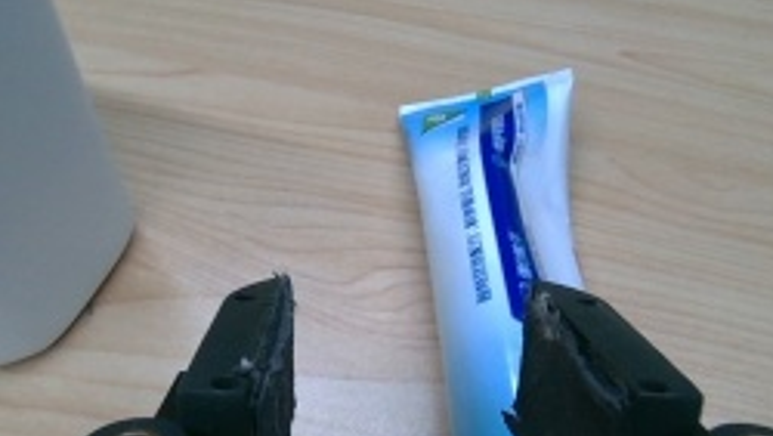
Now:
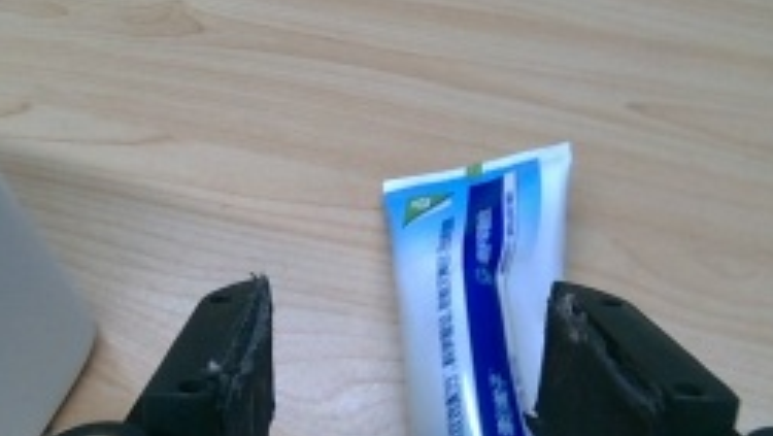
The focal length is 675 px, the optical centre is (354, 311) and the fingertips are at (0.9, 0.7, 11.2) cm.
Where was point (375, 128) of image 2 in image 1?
[390, 66]
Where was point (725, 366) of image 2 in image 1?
[710, 258]
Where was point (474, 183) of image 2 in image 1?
[485, 103]
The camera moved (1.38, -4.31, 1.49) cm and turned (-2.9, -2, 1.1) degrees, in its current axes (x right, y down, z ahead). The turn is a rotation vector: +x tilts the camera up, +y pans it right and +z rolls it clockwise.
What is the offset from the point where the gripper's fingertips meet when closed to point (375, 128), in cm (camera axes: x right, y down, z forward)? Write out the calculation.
In image 1: (390, 66)
Lens distortion: small
Without the rotation = (390, 66) rotated by (2.9, 2, -1.1) degrees = (409, 25)
Parallax in y = 25 - 128 = -103 px
Pixels from centre = 25 - 311 = -286 px
Depth = (focal length * move down - pixels from centre * move ahead) / parallax = (675 * (-4.31) - (-286) * 1.49) / (-103) = (-2909.25 - (-426.14)) / (-103) = -2483.11 / (-103) = 24.1 cm
Right of the camera = (x - centre x) * depth / focal length = (375 - 354) * 24.1 / 675 = 0.7 cm
Down from the camera = (y - centre y) * depth / focal length = (128 - 311) * 24.1 / 675 = -6.5 cm
Offset = (right, down, depth) - fingertips = (0.7, -6.5, 24.1) - (0.9, 0.7, 11.2) = (-0.2, -7.2, 12.9) cm
Is that point where the fingertips would close? no
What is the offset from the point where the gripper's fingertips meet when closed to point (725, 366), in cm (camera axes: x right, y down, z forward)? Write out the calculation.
In image 1: (710, 258)
Lens distortion: small
Without the rotation = (710, 258) rotated by (2.9, 2, -1.1) degrees = (741, 215)
Parallax in y = 215 - 366 = -151 px
Pixels from centre = 215 - 311 = -96 px
Depth = (focal length * move down - pixels from centre * move ahead) / parallax = (675 * (-4.31) - (-96) * 1.49) / (-151) = (-2909.25 - (-143.04)) / (-151) = -2766.21 / (-151) = 18.3 cm
Right of the camera = (x - centre x) * depth / focal length = (725 - 354) * 18.3 / 675 = 10.1 cm
Down from the camera = (y - centre y) * depth / focal length = (366 - 311) * 18.3 / 675 = 1.5 cm
Offset = (right, down, depth) - fingertips = (10.1, 1.5, 18.3) - (0.9, 0.7, 11.2) = (9.2, 0.8, 7.1) cm
Is that point where the fingertips would close? no
